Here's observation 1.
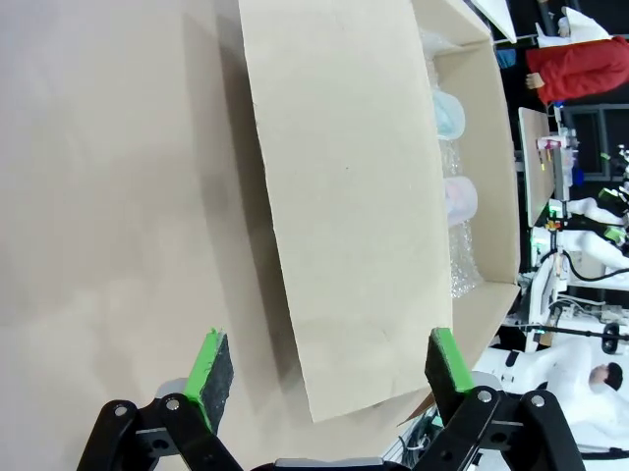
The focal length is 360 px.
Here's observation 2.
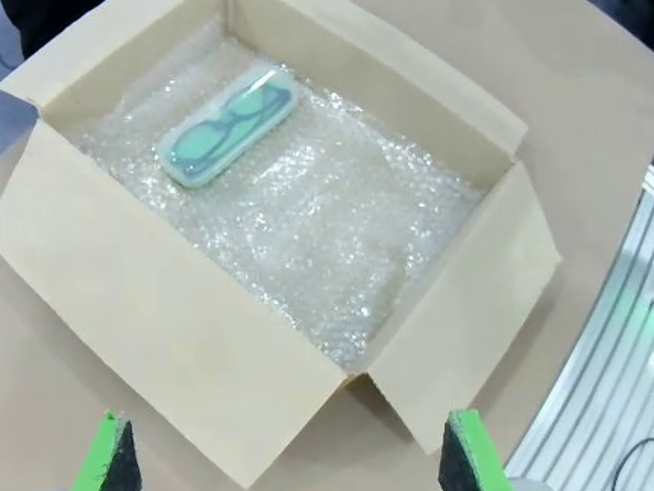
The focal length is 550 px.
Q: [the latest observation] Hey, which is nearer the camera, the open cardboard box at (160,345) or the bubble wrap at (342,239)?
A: Looking at the open cardboard box at (160,345) and the bubble wrap at (342,239), what sits nearer the lens is the open cardboard box.
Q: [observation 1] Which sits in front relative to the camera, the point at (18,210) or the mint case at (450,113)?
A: Of the mint case at (450,113) and the point at (18,210), the one nearer the lens is the point at (18,210).
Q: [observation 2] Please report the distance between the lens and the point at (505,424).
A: The distance from the camera to the point at (505,424) is 49.1 cm.
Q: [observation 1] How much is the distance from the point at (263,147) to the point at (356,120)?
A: The distance separating the point at (263,147) and the point at (356,120) is roughly 6.4 cm.
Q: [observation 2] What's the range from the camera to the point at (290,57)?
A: Relative to the camera, the point at (290,57) sits at a depth of 57.6 cm.
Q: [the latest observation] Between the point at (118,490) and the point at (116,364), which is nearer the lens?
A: Looking at the point at (116,364) and the point at (118,490), the camera sits closer to the point at (118,490).
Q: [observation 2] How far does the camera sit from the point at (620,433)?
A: From the lens, the point at (620,433) is about 65.3 cm away.
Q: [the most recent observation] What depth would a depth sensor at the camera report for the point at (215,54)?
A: The range from the camera to the point at (215,54) is 59.2 cm.
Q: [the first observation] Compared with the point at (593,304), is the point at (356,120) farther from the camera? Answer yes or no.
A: No
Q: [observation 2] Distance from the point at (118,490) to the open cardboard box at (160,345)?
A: In the real scene, the open cardboard box at (160,345) and the point at (118,490) are separated by 31.5 cm, point to point.
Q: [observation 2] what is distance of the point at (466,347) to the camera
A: The depth at the point at (466,347) is 44.2 cm.
